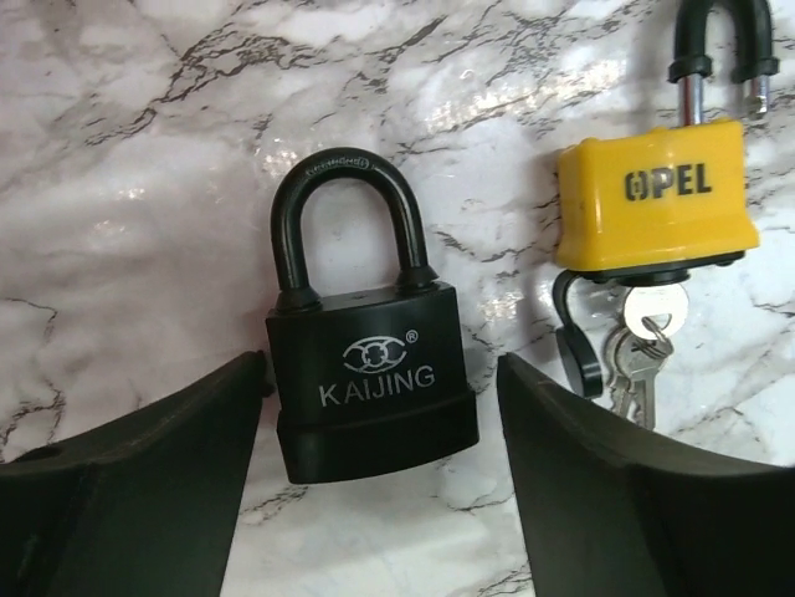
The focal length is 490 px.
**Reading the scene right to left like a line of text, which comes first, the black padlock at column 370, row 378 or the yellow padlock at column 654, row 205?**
the yellow padlock

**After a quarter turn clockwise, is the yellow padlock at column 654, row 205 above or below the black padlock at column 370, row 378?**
below

